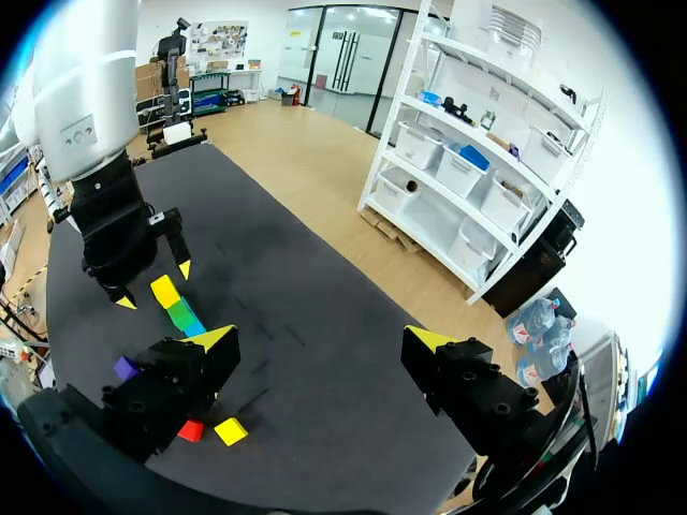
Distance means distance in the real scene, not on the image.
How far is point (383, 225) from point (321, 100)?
289.0 cm

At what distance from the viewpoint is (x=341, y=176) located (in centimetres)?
205.8

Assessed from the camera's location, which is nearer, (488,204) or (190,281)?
(190,281)

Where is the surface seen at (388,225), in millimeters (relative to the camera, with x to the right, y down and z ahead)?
(432, -180, 1632)

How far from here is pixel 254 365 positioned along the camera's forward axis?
0.290 m

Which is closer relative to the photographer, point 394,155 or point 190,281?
point 190,281

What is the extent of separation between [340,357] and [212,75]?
133.96 inches

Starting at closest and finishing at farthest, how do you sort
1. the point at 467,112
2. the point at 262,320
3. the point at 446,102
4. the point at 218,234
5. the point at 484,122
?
the point at 262,320
the point at 218,234
the point at 484,122
the point at 446,102
the point at 467,112

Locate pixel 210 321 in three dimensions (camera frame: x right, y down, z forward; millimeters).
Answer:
(-190, 114, 317)

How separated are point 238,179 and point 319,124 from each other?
2.825 m

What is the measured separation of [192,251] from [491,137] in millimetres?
1398

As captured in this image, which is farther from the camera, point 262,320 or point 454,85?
point 454,85

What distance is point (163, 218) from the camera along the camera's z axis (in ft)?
0.653

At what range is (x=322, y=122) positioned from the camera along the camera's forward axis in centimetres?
298.8

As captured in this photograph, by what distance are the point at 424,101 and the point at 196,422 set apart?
157.6cm

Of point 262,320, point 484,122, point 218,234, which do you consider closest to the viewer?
point 262,320

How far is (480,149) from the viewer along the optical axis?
1.185 m

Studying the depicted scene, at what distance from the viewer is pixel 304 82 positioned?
10.276 ft

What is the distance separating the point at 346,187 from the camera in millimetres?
1951

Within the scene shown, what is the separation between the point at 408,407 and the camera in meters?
0.281

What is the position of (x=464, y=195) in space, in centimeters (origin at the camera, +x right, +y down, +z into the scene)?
(78.2, -31.6, 112.4)

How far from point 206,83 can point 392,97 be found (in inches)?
103.14

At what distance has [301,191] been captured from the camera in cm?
178.5
